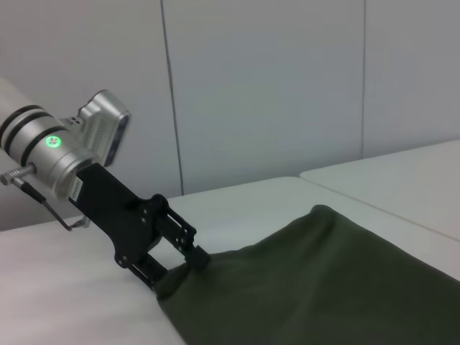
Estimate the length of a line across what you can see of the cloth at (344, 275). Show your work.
Physical span ≈ 27.5 cm
Opposite edges: (167, 275), (445, 275)
Span in pixels = 445 - 167 = 278 px
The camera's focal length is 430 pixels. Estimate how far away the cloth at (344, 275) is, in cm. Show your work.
Distance from the camera = focal length * physical span / span in pixels = 430 * 27.5 / 278 = 42.5 cm
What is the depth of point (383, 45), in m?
0.886
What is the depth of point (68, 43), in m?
0.681
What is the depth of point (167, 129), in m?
0.771
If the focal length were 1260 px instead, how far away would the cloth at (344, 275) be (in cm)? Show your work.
Distance from the camera = focal length * physical span / span in pixels = 1260 * 27.5 / 278 = 124.6 cm
